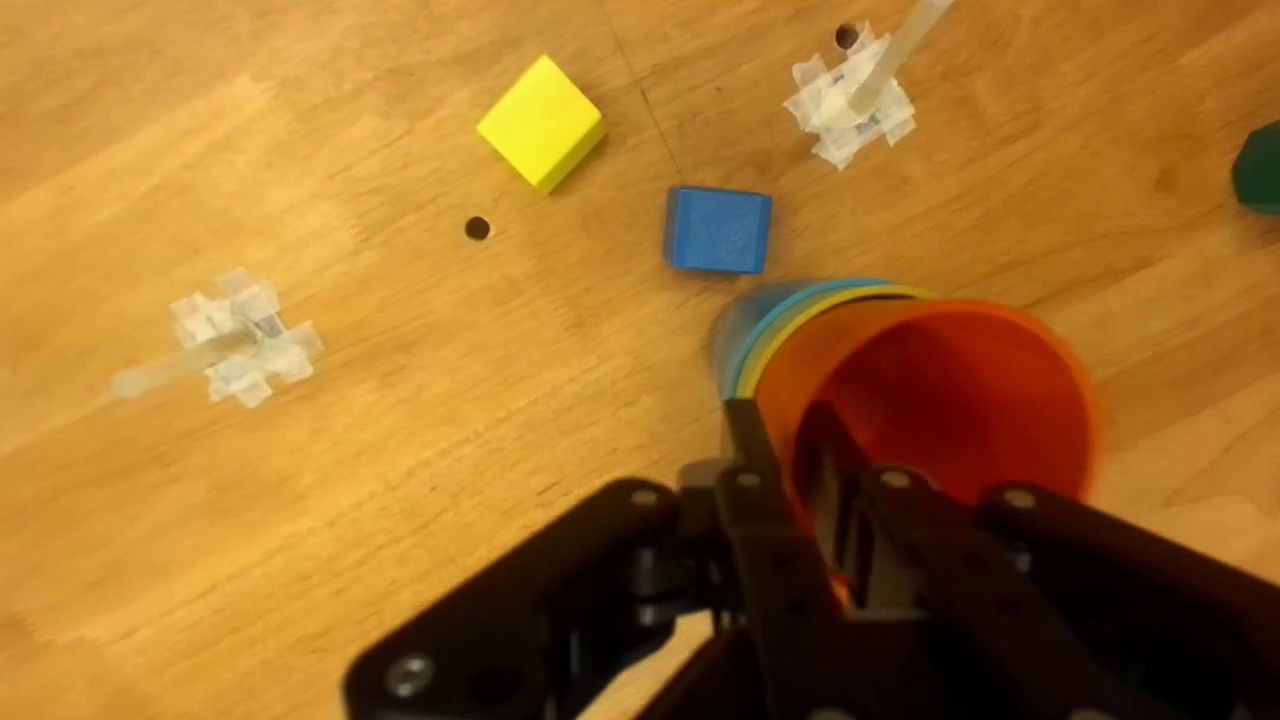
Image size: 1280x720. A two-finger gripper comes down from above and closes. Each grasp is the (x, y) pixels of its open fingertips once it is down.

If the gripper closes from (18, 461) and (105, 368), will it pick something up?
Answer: No

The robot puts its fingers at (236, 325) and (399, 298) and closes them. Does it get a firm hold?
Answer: No

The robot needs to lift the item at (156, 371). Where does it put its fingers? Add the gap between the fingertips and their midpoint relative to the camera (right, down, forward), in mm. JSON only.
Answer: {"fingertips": [[123, 344], [207, 406]], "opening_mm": 29, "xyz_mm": [-143, 4, 220]}

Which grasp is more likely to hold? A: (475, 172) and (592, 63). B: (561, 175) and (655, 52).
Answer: A

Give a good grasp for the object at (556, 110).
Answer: [[493, 185], [598, 75]]

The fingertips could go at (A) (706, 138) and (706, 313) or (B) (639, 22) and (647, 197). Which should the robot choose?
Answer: A

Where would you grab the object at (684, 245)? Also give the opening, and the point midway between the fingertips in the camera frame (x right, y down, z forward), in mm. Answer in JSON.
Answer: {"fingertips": [[637, 226], [778, 231]], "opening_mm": 56, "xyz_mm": [26, -53, 288]}

